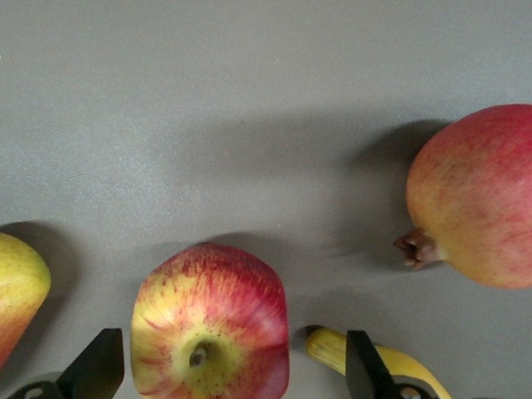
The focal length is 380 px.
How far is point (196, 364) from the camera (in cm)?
14.1
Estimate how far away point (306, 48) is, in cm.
18.8
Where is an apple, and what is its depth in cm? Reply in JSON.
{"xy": [210, 352], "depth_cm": 14.3}
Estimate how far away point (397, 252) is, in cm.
20.0
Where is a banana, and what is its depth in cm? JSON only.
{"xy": [326, 344], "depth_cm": 19.3}
